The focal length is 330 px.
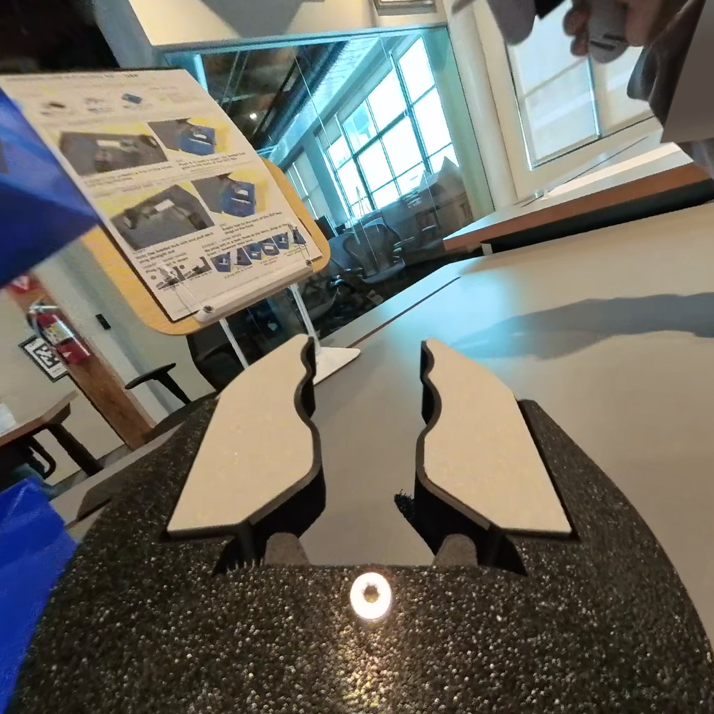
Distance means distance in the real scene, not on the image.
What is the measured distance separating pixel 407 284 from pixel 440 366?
3738mm

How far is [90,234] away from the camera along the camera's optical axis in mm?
473

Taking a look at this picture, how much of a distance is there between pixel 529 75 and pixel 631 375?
4672 millimetres

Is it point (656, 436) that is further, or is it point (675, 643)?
point (656, 436)

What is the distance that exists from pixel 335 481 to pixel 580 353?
0.248 meters

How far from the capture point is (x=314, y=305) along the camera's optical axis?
11.378ft

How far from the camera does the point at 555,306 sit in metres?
0.414

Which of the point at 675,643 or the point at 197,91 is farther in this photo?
the point at 197,91

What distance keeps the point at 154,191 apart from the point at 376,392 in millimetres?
453

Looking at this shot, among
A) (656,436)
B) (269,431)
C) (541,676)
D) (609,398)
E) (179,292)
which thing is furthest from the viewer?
(179,292)

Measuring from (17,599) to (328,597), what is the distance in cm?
28.7

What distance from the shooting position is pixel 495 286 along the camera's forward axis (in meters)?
0.590

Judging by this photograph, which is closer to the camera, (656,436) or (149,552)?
(149,552)

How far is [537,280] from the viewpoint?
53.1 cm

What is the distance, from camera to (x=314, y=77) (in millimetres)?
4239

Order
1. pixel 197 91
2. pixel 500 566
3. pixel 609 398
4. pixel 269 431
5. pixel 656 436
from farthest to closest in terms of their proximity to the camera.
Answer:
pixel 197 91
pixel 609 398
pixel 656 436
pixel 269 431
pixel 500 566

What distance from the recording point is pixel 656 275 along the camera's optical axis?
0.375m

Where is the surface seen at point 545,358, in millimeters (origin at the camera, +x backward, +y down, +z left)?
(-316, 2, -183)

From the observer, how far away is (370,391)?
1.369ft

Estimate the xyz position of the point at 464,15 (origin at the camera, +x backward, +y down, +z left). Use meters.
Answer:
(-3.503, -3.512, -1.120)

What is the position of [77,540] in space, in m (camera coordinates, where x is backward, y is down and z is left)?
(-0.389, 0.210, 0.317)

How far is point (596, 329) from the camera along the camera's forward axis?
0.323 meters

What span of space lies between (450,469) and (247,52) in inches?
208.84
